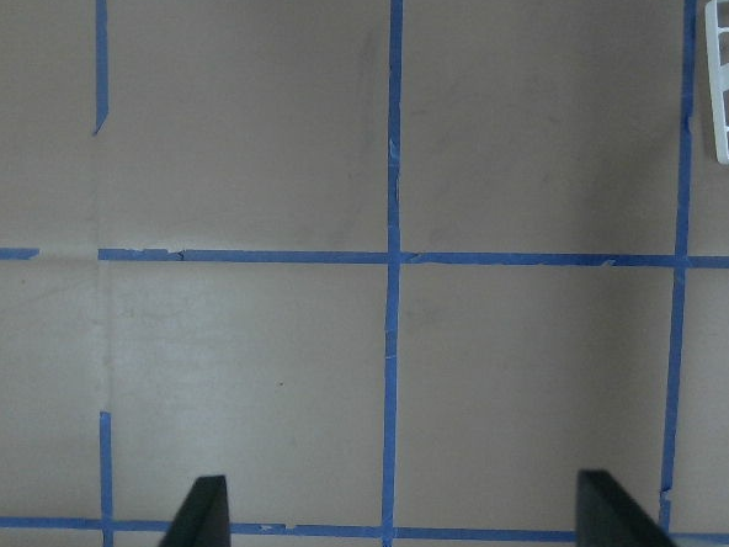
Estimate the camera's range to point <371, 239>. Report lengths in millimeters. Return JSON. -> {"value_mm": 479}
What is the distance between point <282, 259> and point <434, 524>, measured point to point (millimeters)? Return JSON. -> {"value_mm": 263}
What depth does the camera see point <472, 541> at (millimeters)? Return JSON. -> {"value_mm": 495}
